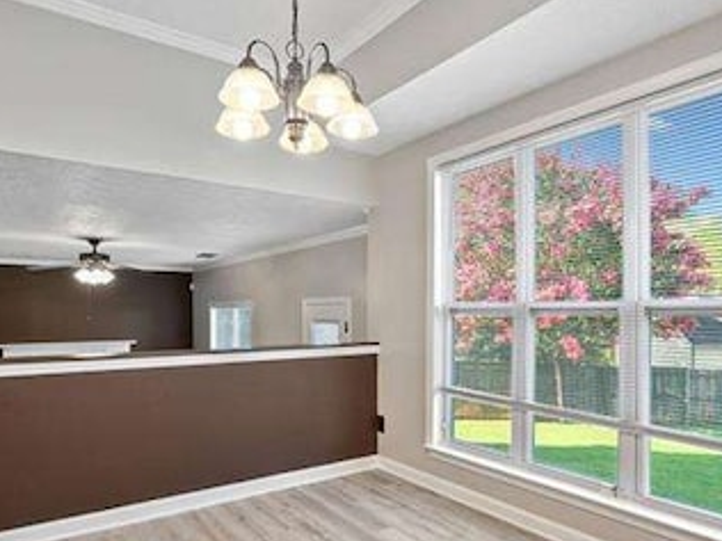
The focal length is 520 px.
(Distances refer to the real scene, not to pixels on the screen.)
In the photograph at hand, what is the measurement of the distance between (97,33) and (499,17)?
2.20 meters

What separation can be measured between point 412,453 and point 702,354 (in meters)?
2.12

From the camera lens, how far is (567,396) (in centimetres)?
280

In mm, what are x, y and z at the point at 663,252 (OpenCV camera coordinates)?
(1441, -77, 2412)

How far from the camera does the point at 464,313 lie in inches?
139

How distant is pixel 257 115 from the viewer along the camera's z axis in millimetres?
1921

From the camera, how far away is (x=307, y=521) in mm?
3028

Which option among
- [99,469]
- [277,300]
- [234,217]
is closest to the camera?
[99,469]

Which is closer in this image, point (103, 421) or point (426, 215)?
point (103, 421)

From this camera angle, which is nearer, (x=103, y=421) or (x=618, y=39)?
(x=618, y=39)

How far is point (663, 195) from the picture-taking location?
2419 mm

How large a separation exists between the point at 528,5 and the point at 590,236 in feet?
3.91

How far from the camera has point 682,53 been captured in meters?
2.31

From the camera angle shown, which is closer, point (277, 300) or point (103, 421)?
point (103, 421)

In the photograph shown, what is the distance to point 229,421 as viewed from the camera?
351 cm

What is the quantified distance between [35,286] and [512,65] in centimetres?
751

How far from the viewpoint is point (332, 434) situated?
3.93 metres

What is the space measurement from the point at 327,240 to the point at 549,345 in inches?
119

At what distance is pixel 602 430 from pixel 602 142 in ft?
4.97

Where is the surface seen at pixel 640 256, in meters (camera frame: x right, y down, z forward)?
(1.37, -0.06, 2.48)

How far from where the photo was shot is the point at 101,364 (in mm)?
3103

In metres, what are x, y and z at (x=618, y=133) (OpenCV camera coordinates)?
(1.32, -0.69, 2.65)

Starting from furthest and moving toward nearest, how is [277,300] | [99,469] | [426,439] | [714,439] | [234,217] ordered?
1. [277,300]
2. [234,217]
3. [426,439]
4. [99,469]
5. [714,439]
